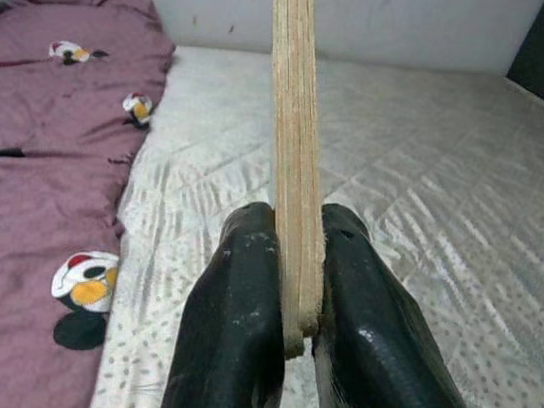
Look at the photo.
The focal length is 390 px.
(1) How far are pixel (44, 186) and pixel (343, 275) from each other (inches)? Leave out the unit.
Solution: 24.4
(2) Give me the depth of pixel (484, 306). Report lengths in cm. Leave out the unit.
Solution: 54.8
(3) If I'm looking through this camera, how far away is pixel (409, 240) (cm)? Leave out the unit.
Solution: 63.8
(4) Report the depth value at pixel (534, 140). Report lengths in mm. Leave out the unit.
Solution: 1033
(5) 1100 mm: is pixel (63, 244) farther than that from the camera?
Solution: no
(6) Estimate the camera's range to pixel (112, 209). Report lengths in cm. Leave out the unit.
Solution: 56.6
